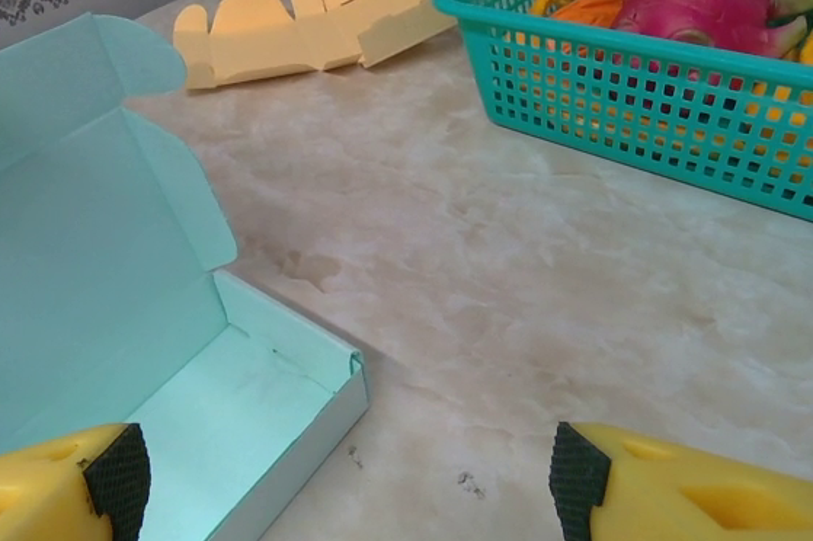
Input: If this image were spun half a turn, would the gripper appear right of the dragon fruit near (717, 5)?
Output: yes
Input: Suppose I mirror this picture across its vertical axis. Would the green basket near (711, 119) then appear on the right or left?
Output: left
